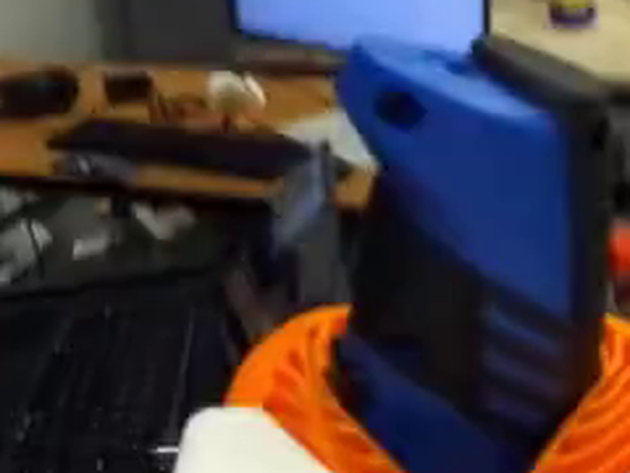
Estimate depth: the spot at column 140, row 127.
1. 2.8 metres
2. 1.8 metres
2.
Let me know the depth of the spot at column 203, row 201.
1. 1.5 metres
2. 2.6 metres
1.
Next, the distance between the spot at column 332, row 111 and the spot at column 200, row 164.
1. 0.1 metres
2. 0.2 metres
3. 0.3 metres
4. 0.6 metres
3.
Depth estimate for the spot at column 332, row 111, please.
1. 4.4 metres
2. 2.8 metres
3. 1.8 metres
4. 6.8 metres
3.
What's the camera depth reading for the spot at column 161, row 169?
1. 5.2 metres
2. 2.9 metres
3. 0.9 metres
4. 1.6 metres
4.
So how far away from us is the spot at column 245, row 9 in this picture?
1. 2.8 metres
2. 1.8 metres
2.
